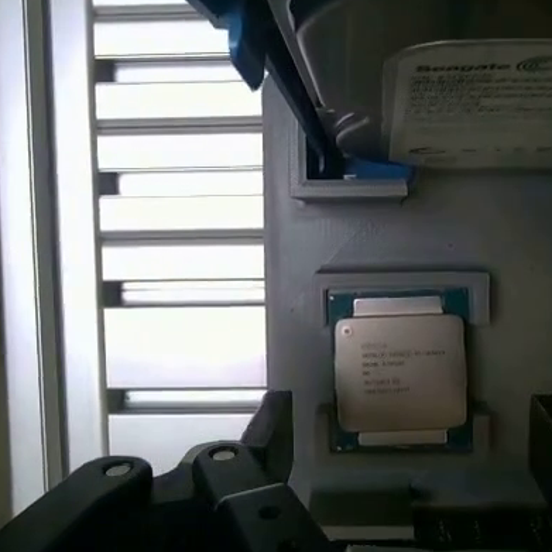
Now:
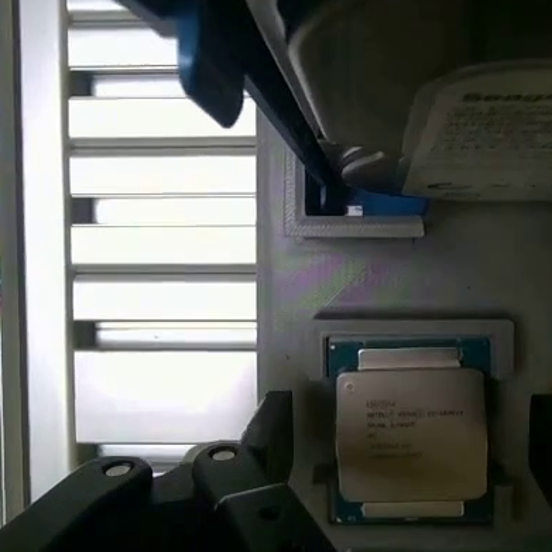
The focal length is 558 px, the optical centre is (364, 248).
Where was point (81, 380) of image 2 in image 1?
[110, 334]
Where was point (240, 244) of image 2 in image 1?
[249, 212]
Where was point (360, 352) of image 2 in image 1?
[355, 301]
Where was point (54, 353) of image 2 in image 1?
[86, 311]
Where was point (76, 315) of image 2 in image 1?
[105, 276]
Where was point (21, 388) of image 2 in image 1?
[58, 342]
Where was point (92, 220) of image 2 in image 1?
[117, 192]
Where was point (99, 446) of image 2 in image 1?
[126, 393]
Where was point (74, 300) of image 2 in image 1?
[103, 263]
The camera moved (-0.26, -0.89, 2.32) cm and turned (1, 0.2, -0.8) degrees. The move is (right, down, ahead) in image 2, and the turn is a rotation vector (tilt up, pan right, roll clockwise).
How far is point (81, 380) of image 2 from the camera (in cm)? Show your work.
Same point in image 1: (110, 334)
Lens distortion: small
Without the rotation = (110, 334) rotated by (-1, -0.2, 0.8) degrees = (106, 341)
Disparity in y = 341 - 380 = -39 px
Pixels from centre = 341 - 248 = 93 px
Depth = (focal length * move down - pixels from centre * move ahead) / disparity = (558 * (-0.89) - 93 * 2.32) / (-39) = (-496.62 - 215.76) / (-39) = -712.38 / (-39) = 18.3 cm
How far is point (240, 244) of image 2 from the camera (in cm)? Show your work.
Same point in image 1: (249, 212)
Lens distortion: small
Without the rotation = (249, 212) rotated by (-1, -0.2, 0.8) degrees = (248, 220)
Disparity in y = 220 - 244 = -24 px
Pixels from centre = 220 - 248 = -28 px
Depth = (focal length * move down - pixels from centre * move ahead) / disparity = (558 * (-0.89) - (-28) * 2.32) / (-24) = (-496.62 - (-64.96)) / (-24) = -431.66 / (-24) = 18.0 cm
